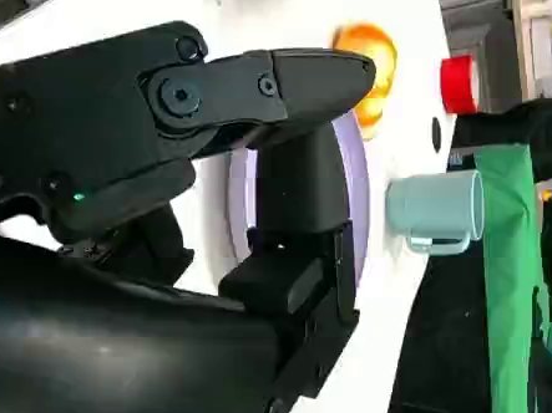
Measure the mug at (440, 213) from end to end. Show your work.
Actual span ≈ 10.9 cm
Edge pixels: (386, 219), (483, 210)
Span in the image = √((483 − 386)² + (219 − 210)²) = 97 px
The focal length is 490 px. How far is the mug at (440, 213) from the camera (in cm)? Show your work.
Distance from the camera = focal length × actual span / span in the image = 490 × 10.9 / 97 = 55.1 cm
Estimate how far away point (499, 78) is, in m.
1.96
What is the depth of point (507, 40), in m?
1.88
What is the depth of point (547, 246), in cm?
378.1
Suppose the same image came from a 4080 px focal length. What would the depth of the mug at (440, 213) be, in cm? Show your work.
Distance from the camera = focal length × actual span / span in the image = 4080 × 10.9 / 97 = 458.5 cm
